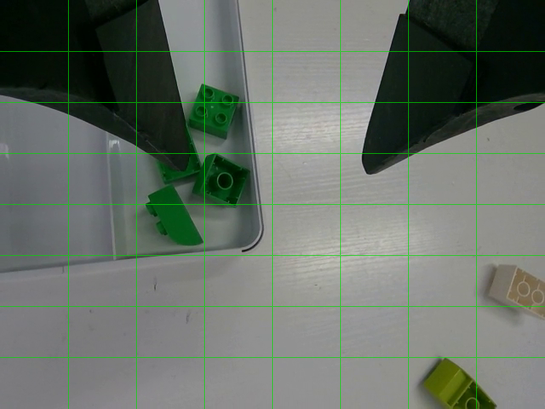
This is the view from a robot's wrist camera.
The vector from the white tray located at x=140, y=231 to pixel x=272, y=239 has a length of 4.2 inches.
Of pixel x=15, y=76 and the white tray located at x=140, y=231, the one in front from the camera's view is pixel x=15, y=76.
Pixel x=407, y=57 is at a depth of 4.2 inches.
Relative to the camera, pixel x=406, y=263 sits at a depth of 11.7 inches.
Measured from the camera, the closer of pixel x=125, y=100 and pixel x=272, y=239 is pixel x=125, y=100.
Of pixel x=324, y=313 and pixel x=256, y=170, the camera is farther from pixel x=324, y=313.
